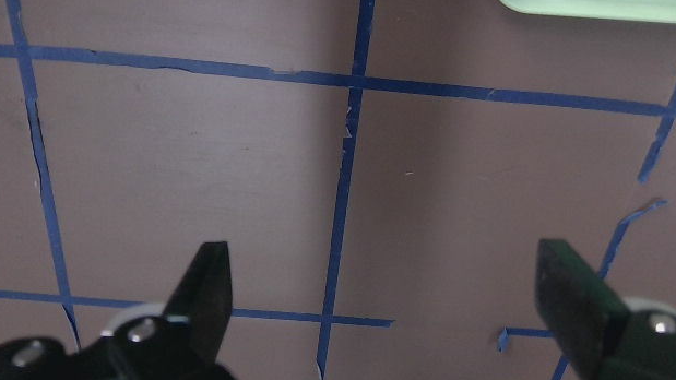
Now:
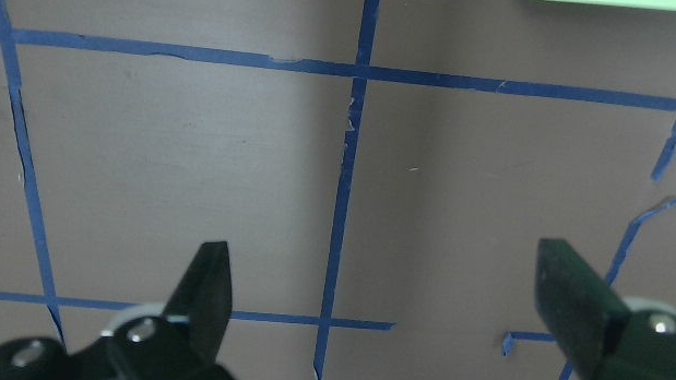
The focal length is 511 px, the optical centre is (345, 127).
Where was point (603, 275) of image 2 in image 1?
[596, 274]
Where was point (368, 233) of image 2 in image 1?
[366, 234]
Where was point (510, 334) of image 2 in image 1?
[506, 330]
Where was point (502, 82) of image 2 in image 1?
[492, 90]
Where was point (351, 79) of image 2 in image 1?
[347, 89]
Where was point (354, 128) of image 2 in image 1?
[351, 135]
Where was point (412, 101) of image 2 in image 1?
[405, 109]
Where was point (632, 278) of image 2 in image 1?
[623, 277]
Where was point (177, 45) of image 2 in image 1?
[183, 59]
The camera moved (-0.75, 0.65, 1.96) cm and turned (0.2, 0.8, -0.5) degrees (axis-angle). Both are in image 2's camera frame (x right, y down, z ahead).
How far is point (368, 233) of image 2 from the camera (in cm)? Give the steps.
Same point in image 1: (366, 234)
Lens distortion: small
With the camera's turn undone = (366, 234) rotated by (-0.2, -0.8, 0.5) degrees = (358, 236)
Parallax in x = 358 - 368 = -10 px
Pixels from centre = 358 - 345 = 13 px
Depth = (focal length * move right - pixels from centre * move ahead) / parallax = (511 * (-0.75) - 13 * 1.96) / (-10) = (-383.25 - 25.48) / (-10) = -408.73 / (-10) = 40.9 cm
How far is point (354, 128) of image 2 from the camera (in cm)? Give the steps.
Same point in image 1: (351, 135)
Lens distortion: small
With the camera's turn undone = (351, 135) rotated by (-0.2, -0.8, 0.5) degrees = (344, 137)
Parallax in x = 344 - 354 = -10 px
Pixels from centre = 344 - 345 = -1 px
Depth = (focal length * move right - pixels from centre * move ahead) / parallax = (511 * (-0.75) - (-1) * 1.96) / (-10) = (-383.25 - (-1.96)) / (-10) = -381.29 / (-10) = 38.1 cm
